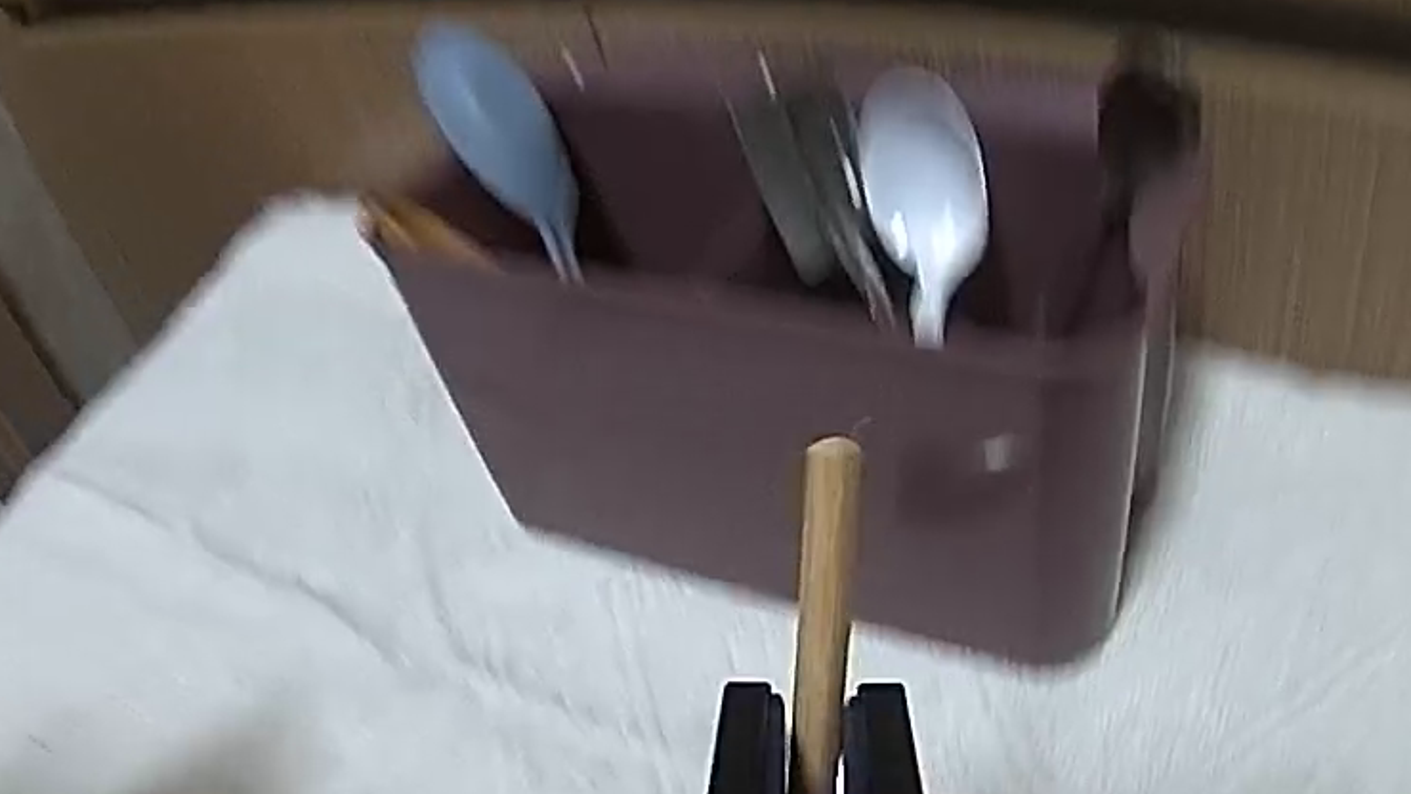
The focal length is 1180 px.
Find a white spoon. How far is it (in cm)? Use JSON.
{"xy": [926, 207], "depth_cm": 27.2}
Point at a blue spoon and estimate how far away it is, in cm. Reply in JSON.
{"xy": [497, 149], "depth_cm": 29.4}
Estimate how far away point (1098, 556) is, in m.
0.250
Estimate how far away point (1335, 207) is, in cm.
29.6
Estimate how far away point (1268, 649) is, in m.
0.271
